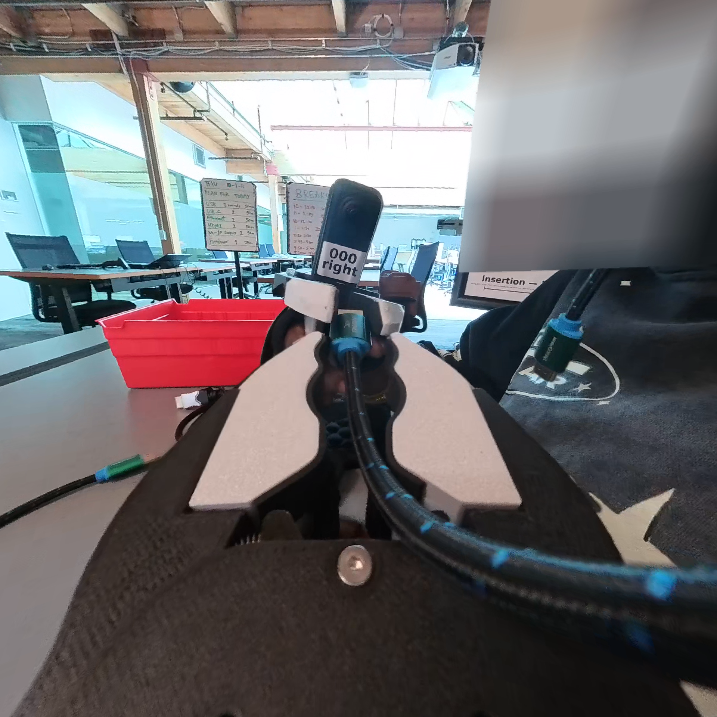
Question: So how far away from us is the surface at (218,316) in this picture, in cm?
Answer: 59.7

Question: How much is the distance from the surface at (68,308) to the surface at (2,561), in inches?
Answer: 104.8

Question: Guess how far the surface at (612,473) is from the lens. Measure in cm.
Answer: 15.0

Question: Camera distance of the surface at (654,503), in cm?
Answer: 13.1

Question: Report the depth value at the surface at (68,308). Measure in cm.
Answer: 209.7

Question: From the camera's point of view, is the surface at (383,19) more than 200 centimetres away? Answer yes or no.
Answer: Yes.

